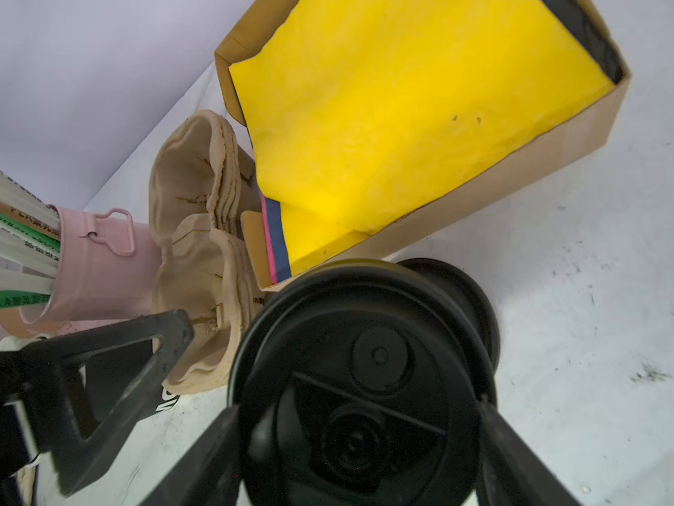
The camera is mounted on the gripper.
<question>More than 0.067m between the camera and the black lid @ (358, 383)? Reply YES or NO.</question>
<answer>YES.</answer>
<question>More than 0.2m between the camera and the surface at (571, 54)? Reply YES or NO.</question>
<answer>NO.</answer>
<question>More than 0.22m between the camera and the surface at (466, 340)? Reply YES or NO.</question>
<answer>NO.</answer>
<question>More than 0.07m between the camera and the surface at (546, 329)? Reply YES or NO.</question>
<answer>YES.</answer>
